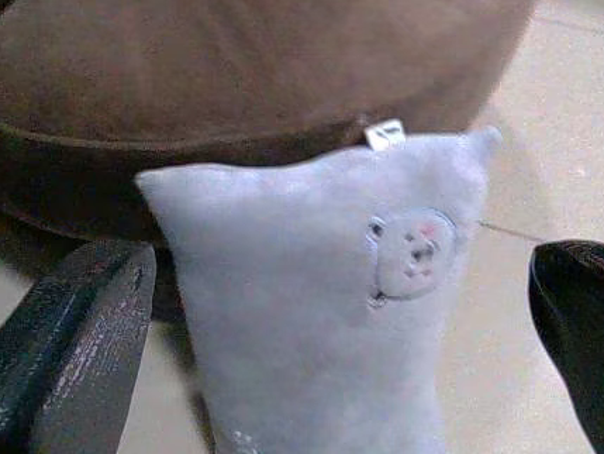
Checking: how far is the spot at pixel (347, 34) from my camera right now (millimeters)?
446 millimeters
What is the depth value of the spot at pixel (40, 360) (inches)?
2.5 inches
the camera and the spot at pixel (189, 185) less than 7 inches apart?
nope
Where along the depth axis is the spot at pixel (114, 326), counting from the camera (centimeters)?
8.2 centimeters
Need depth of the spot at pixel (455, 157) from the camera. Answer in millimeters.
436 millimeters
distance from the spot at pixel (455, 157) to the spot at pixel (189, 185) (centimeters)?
20.1 centimeters
